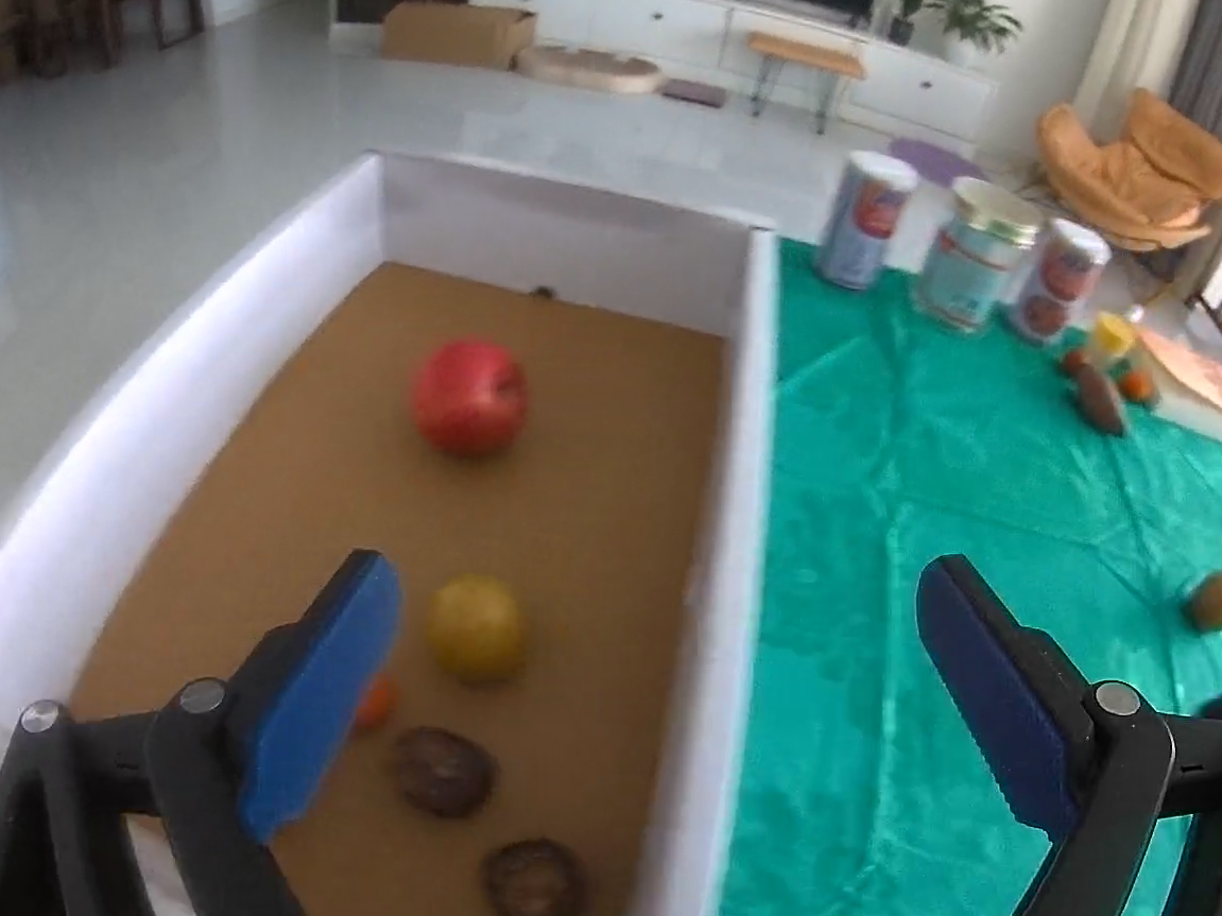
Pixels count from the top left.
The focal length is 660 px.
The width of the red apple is 2.6 inches.
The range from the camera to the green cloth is 15.7 inches.
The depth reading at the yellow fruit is 10.0 inches.
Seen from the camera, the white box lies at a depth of 11.7 inches.
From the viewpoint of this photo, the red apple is 13.4 inches away.
